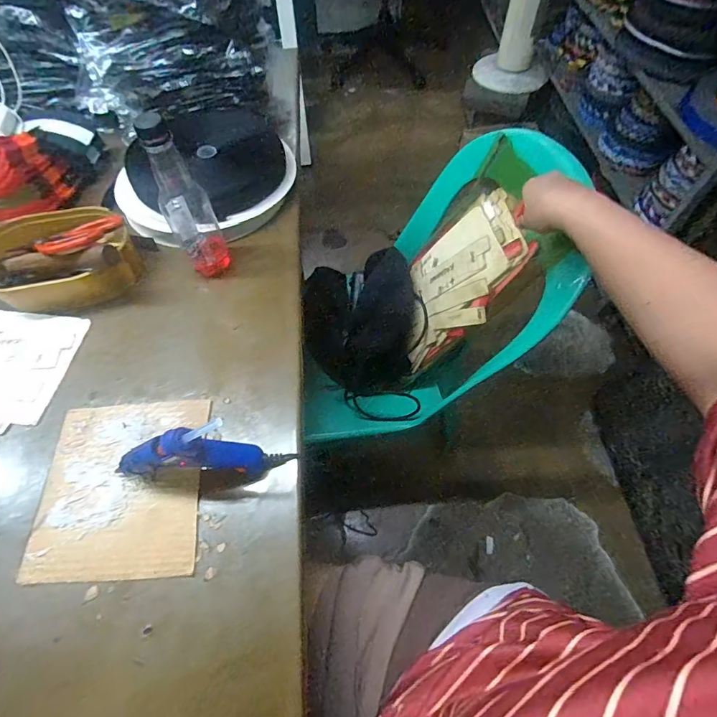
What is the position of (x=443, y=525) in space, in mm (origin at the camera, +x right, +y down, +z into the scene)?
(211, 418, 1065)

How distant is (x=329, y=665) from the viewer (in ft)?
1.484

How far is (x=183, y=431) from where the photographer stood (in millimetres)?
348

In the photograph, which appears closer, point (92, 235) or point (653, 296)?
point (653, 296)

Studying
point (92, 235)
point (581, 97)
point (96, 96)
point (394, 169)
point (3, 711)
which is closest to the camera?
point (3, 711)

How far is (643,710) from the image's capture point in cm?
18.3

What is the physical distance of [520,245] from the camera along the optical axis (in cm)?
59.6

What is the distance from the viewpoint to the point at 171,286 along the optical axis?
53.7 centimetres

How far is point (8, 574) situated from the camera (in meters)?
0.372

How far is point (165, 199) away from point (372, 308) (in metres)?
0.406

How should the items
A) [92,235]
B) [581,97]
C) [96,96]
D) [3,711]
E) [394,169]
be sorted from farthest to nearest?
[394,169]
[581,97]
[96,96]
[92,235]
[3,711]

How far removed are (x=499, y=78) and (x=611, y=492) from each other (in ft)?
4.427

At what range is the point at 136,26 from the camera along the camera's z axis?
52.8 centimetres

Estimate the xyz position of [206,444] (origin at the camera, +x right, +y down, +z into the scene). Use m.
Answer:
(-0.137, 0.077, 0.368)

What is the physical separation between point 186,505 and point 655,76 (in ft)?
4.492

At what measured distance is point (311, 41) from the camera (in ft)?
6.254

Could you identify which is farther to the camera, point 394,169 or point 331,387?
point 394,169

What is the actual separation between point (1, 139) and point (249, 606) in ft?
2.011

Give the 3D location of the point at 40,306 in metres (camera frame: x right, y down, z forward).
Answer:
(-0.399, -0.065, 0.503)

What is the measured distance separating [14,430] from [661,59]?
1.465 m

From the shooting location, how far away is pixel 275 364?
0.481m

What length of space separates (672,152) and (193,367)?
48.16 inches

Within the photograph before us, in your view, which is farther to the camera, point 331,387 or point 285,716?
point 331,387
